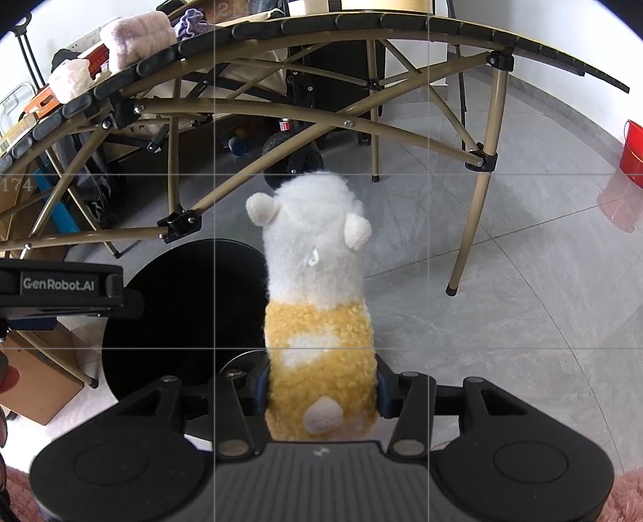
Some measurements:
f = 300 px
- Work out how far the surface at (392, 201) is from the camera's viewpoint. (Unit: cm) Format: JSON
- {"result_cm": 77.3}
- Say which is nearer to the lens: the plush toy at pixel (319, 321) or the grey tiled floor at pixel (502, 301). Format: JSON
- {"result": "plush toy"}
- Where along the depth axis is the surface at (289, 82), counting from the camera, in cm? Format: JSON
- {"result_cm": 61.9}
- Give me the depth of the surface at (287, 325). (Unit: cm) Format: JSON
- {"result_cm": 11.8}
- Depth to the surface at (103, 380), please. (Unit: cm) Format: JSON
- {"result_cm": 53.4}
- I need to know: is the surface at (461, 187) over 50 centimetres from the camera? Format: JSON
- {"result": true}
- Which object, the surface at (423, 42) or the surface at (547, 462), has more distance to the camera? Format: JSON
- {"result": "surface at (423, 42)"}
